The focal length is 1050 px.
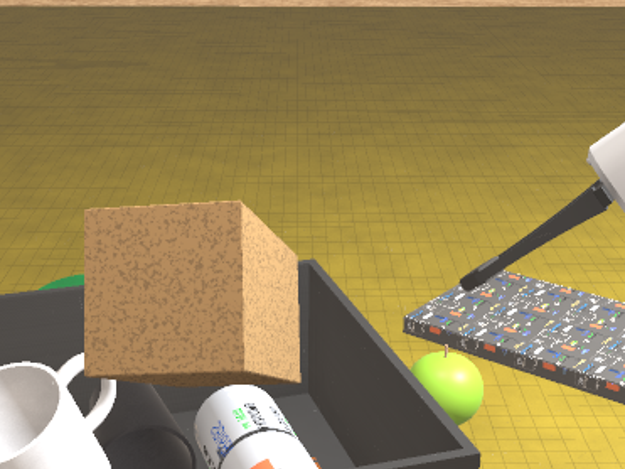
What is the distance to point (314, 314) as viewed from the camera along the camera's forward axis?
2.716 feet

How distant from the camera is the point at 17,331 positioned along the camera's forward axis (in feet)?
2.54

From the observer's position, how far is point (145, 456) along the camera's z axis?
0.76 meters

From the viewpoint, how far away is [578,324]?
964mm

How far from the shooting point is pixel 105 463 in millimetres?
657

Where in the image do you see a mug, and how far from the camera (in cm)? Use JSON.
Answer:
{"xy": [9, 424], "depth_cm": 66.8}

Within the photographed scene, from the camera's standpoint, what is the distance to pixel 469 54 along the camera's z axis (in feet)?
7.46

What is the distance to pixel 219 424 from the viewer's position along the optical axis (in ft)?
2.25

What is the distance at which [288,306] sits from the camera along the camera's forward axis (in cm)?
71.1

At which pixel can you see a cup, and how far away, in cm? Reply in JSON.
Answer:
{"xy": [142, 452], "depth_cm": 76.1}
